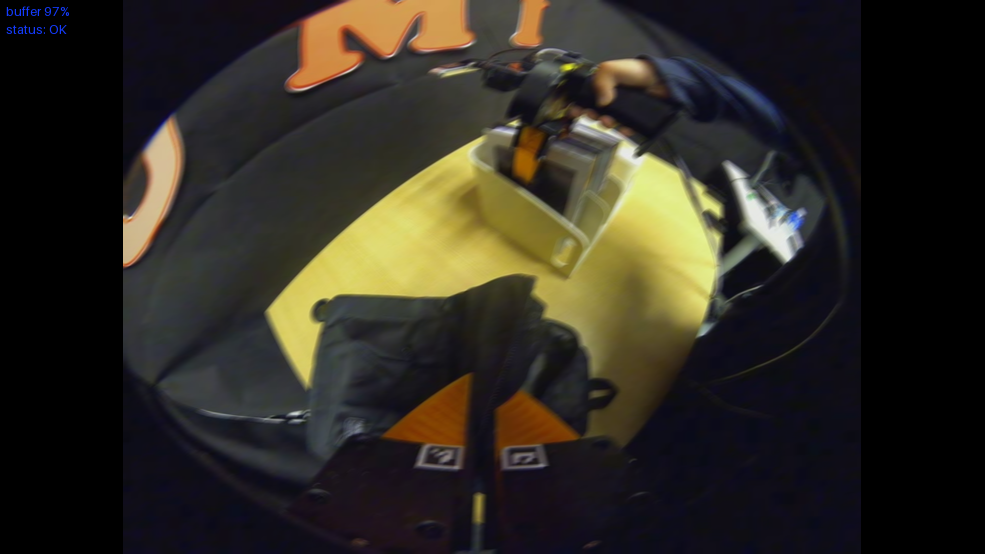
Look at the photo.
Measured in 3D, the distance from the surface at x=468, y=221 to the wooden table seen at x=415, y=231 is 12 cm.
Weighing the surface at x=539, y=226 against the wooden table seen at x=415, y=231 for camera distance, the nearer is the surface at x=539, y=226.
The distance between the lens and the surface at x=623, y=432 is 31 cm.
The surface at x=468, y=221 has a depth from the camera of 51 cm.
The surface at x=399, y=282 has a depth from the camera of 46 cm.
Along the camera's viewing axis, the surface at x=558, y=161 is 28 cm out.
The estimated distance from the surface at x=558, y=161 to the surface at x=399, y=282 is 37 cm.
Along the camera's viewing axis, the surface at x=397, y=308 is 34 cm out.
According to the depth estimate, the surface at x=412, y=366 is 30 cm from the camera.
